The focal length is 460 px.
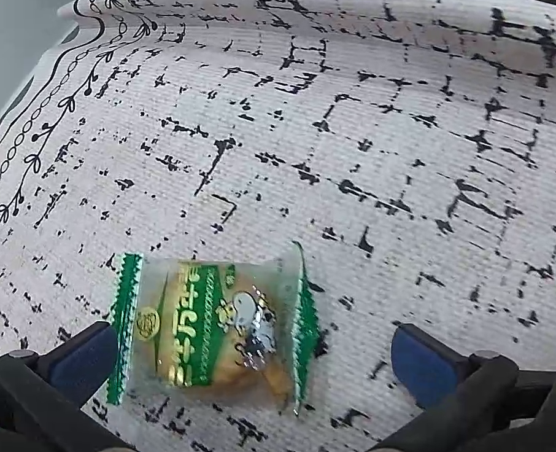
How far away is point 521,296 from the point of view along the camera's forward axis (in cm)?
14.2

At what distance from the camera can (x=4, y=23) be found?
983 millimetres

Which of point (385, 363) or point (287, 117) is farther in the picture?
point (287, 117)

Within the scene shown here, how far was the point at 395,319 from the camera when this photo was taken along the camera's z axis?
15.7 centimetres

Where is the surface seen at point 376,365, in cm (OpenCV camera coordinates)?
(3.4, 4.8, 15.1)

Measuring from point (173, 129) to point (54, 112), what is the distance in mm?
104

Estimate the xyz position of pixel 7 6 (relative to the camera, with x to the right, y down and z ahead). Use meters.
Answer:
(-0.718, -0.588, 0.968)

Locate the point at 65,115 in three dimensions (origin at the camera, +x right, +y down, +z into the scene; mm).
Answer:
(-135, -70, 264)

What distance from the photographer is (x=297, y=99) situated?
0.20 m

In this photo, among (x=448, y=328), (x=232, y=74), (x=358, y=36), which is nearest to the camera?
(x=448, y=328)

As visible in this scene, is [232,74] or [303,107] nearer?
[303,107]

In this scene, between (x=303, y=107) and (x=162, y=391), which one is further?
(x=303, y=107)

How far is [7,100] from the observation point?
1085 mm

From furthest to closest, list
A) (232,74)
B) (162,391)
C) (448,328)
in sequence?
(232,74) > (162,391) > (448,328)

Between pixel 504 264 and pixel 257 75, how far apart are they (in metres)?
0.14

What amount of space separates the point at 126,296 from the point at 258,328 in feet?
0.20

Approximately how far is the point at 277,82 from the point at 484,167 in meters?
0.11

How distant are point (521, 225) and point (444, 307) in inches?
1.69

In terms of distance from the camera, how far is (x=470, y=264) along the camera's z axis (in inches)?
6.10

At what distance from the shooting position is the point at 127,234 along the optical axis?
210 millimetres

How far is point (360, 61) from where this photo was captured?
0.20 meters

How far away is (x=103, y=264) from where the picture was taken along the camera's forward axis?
20.6cm

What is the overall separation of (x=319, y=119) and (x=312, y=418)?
122mm
